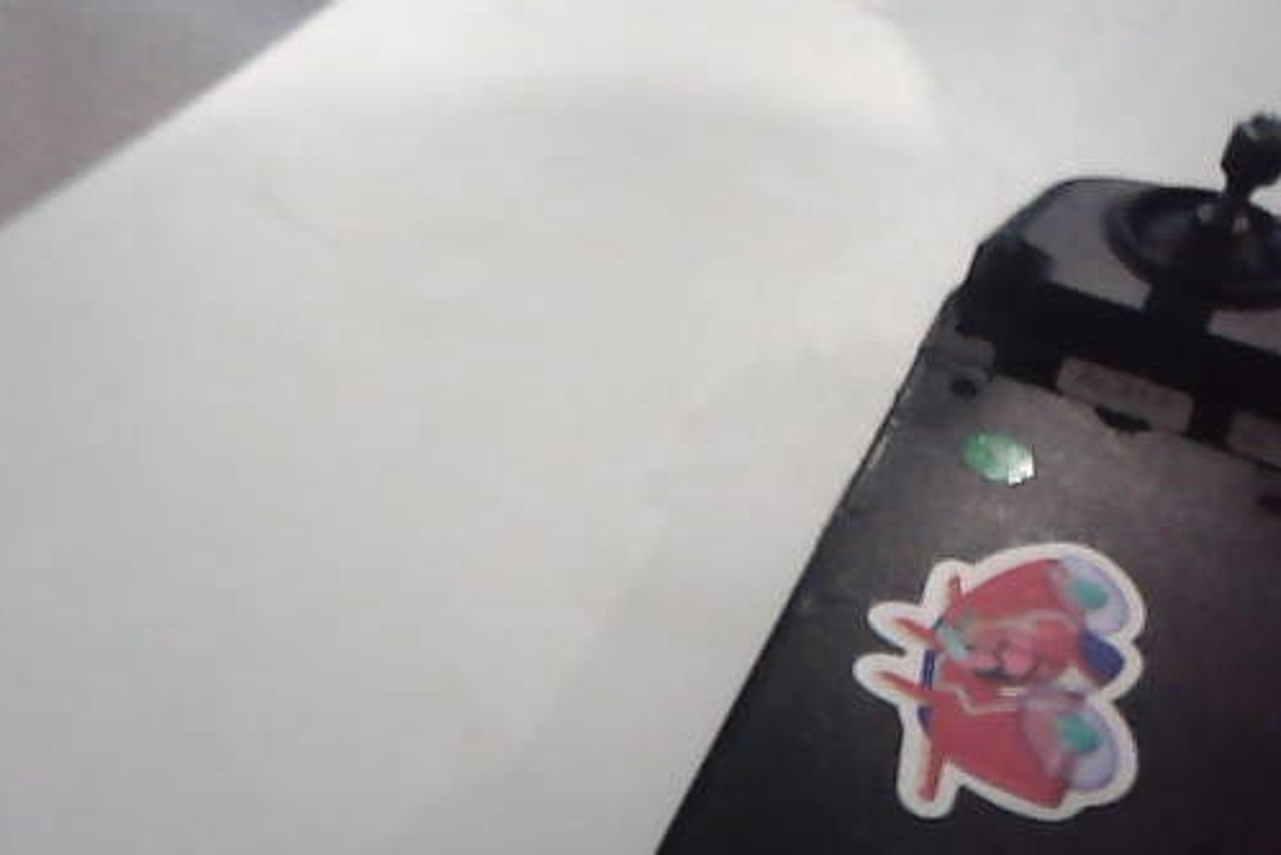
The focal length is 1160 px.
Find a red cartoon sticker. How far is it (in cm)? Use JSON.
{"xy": [1007, 679], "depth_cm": 15.0}
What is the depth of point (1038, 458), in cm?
17.8
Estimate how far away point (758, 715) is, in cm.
14.4
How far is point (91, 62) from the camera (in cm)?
148.0
